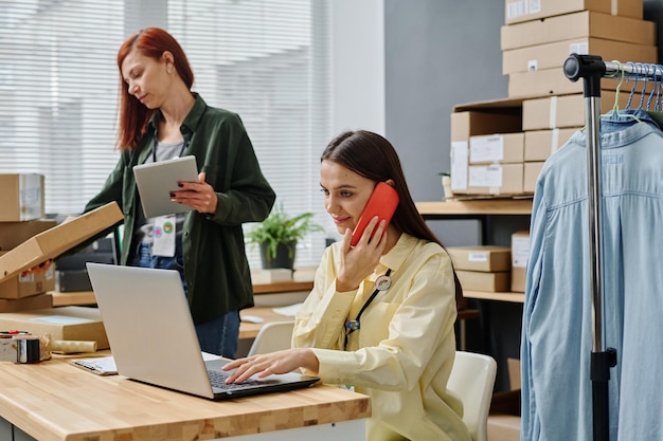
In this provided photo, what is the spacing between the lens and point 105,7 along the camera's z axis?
4.33 metres

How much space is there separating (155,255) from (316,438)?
120 centimetres

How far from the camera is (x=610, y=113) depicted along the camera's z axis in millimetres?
2018

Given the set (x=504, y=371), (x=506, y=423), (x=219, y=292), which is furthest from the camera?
(x=504, y=371)

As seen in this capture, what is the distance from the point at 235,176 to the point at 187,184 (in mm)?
298

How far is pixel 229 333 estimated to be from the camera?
2.69 meters

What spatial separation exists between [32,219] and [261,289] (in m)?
1.54

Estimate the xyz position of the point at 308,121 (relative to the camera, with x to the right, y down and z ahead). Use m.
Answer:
(-0.12, -0.52, 4.90)

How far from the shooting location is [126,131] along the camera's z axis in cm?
282

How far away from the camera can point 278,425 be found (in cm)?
154

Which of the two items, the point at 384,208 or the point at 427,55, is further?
the point at 427,55

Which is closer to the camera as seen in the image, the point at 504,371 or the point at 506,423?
the point at 506,423

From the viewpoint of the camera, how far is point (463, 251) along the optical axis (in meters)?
3.59

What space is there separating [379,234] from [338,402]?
1.55 ft

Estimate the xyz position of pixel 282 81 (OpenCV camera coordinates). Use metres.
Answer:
(-0.25, -0.71, 4.82)

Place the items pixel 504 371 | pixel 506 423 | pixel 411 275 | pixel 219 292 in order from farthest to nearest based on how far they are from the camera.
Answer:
pixel 504 371 > pixel 506 423 > pixel 219 292 > pixel 411 275

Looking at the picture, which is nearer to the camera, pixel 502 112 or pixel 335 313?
pixel 335 313

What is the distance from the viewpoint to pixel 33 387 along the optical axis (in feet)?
5.99

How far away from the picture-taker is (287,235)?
14.3 ft

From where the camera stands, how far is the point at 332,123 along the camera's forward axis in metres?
4.96

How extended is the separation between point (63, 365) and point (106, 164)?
7.76 feet

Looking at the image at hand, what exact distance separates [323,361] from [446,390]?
1.20 feet

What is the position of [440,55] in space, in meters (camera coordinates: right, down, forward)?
(0.49, -0.74, 4.23)
